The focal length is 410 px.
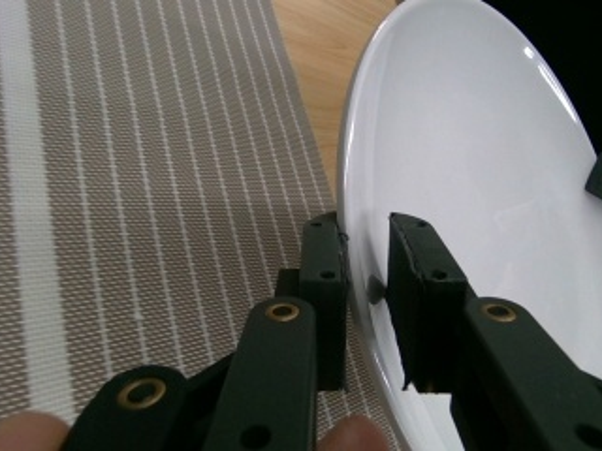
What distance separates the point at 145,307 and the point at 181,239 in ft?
0.11

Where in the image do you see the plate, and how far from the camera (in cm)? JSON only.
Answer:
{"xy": [486, 217], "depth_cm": 18.7}

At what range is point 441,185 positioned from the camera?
0.17m

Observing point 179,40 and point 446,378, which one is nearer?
point 446,378

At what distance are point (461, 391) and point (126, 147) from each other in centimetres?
17.1

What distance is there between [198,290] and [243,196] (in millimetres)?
58

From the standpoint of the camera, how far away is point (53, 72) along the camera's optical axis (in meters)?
0.18

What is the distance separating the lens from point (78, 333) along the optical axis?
0.490ft

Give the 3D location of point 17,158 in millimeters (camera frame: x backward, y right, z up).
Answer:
(-160, -106, 25)

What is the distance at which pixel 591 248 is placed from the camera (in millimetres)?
204

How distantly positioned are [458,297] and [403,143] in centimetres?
10.4

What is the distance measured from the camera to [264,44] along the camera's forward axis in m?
0.28

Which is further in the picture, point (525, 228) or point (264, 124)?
point (264, 124)

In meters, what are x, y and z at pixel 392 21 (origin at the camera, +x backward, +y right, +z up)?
(-0.149, 0.034, 0.076)

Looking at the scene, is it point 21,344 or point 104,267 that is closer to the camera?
point 21,344

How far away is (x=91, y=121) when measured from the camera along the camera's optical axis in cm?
18.2

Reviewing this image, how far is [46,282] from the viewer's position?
150 mm

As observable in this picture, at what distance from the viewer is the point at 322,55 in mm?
317
